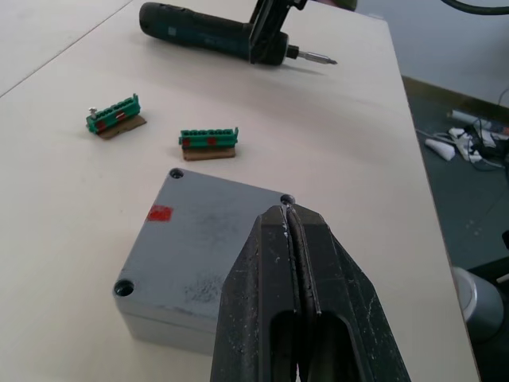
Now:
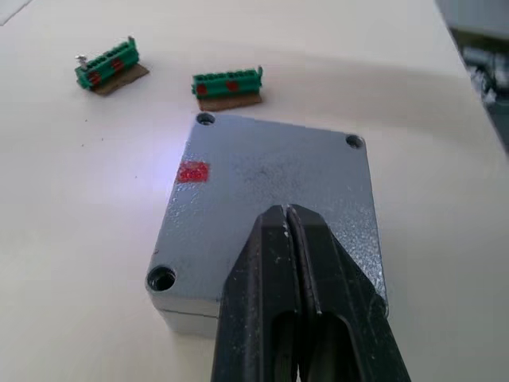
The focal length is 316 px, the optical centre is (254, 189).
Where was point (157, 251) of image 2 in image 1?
[124, 268]
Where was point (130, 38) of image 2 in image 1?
[134, 95]
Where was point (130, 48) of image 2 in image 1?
[133, 103]
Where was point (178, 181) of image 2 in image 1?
[148, 220]
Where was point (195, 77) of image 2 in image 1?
[182, 132]
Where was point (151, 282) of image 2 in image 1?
[117, 290]
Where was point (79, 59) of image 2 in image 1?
[91, 110]
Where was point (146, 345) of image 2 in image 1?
[110, 345]
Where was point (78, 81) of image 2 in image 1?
[87, 126]
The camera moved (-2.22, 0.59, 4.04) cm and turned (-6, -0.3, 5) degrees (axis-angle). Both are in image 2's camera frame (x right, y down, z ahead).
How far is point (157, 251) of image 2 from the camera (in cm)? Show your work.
Match in image 1: (124, 268)
Lens distortion: small
Without the rotation = (124, 268) rotated by (6, 0.3, -5) degrees = (135, 244)
Shift in x = 135 - 157 = -22 px
Pixels from centre = 135 - 254 = -119 px
Depth = (focal length * move right - pixels from centre * move ahead) / shift = (316 * (-2.22) - (-119) * 4.04) / (-22) = (-701.52 - (-480.76)) / (-22) = -220.76 / (-22) = 10.0 cm
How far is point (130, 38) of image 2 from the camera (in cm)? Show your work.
Match in image 1: (134, 95)
Lens distortion: small
Without the rotation = (134, 95) rotated by (6, 0.3, -5) degrees = (122, 69)
Shift in y = 69 - 38 = 31 px
Pixels from centre = 69 - 189 = -120 px
Depth = (focal length * move down - pixels from centre * move ahead) / shift = (316 * 0.59 - (-120) * 4.04) / 31 = (186.44 - (-484.8)) / 31 = 671.24 / 31 = 21.7 cm
